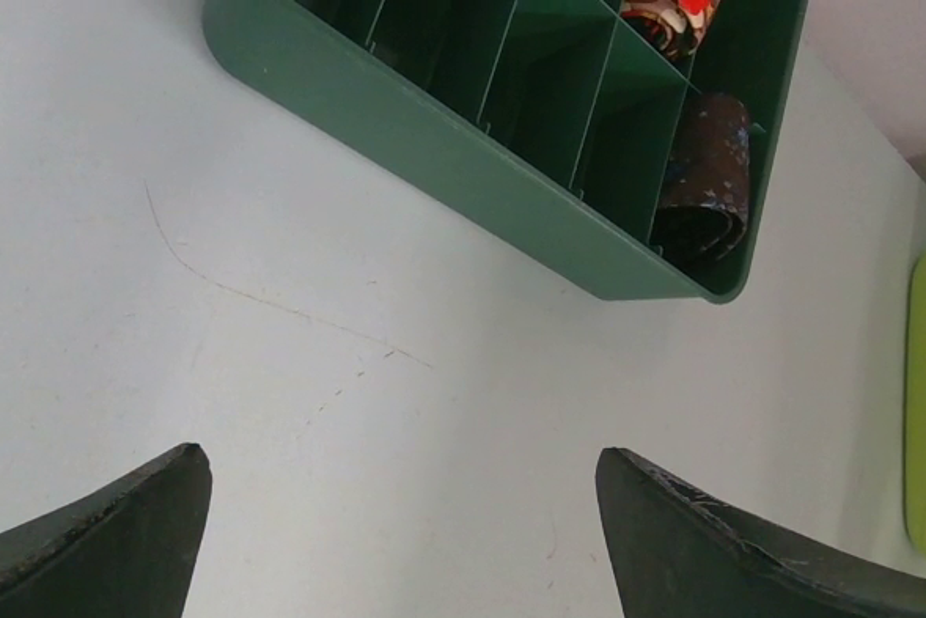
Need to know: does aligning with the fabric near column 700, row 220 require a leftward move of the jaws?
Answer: no
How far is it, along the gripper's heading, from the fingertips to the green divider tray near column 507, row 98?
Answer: The green divider tray near column 507, row 98: 0.290 meters.
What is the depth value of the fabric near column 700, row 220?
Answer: About 0.378 meters.
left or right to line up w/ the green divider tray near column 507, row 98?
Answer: Right, I think.
